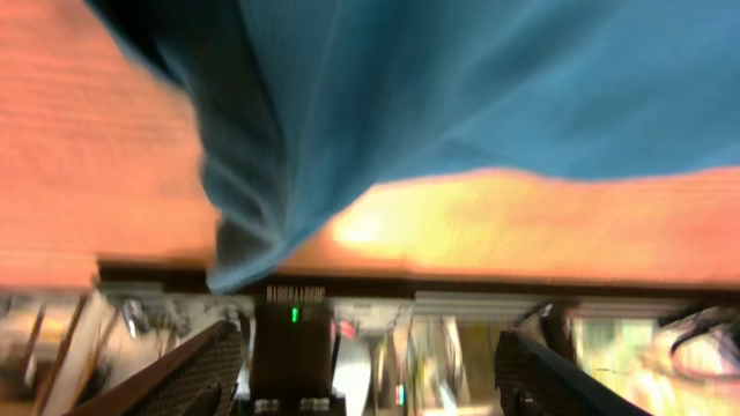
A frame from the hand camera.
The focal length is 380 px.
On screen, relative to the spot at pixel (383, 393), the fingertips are higher.
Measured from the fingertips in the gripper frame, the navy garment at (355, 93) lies 0.006 metres to the left, 0.046 metres up and 0.094 metres forward.
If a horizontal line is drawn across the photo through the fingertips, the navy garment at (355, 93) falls above it.
